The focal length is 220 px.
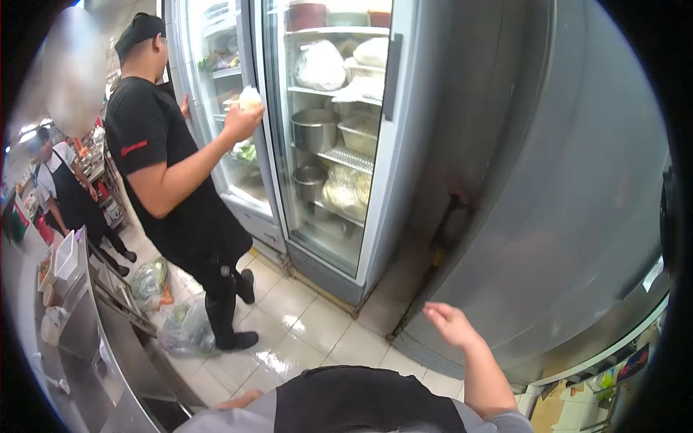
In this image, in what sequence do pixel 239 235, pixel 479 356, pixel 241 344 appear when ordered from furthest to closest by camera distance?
1. pixel 241 344
2. pixel 239 235
3. pixel 479 356

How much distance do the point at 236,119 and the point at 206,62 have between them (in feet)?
2.783

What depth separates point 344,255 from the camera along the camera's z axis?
1119 mm

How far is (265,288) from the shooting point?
5.113 feet

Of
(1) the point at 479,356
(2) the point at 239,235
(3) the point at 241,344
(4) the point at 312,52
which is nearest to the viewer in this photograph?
(1) the point at 479,356

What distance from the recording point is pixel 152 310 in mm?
1117

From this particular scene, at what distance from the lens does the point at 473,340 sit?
1.099 ft

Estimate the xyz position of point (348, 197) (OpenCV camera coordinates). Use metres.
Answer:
(0.037, -0.094, 0.868)

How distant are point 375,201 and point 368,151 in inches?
9.56

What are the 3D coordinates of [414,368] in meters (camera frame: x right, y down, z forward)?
(0.464, 0.907, 1.094)

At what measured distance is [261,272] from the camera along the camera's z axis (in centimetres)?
157.4

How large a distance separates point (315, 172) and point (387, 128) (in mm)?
573

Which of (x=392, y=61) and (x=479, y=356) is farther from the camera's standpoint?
(x=392, y=61)

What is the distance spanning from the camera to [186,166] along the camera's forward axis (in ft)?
1.345

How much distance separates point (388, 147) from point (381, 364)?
4.162 feet

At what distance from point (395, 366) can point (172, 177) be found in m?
1.411

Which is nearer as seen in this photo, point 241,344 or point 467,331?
point 467,331

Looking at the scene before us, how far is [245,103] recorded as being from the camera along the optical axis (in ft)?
1.652

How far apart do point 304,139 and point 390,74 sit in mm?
478

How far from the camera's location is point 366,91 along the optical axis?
0.599 metres

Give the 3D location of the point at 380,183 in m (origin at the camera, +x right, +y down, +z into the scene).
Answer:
(0.121, -0.113, 0.645)

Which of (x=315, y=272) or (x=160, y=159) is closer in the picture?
(x=160, y=159)

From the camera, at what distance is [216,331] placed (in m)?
1.014
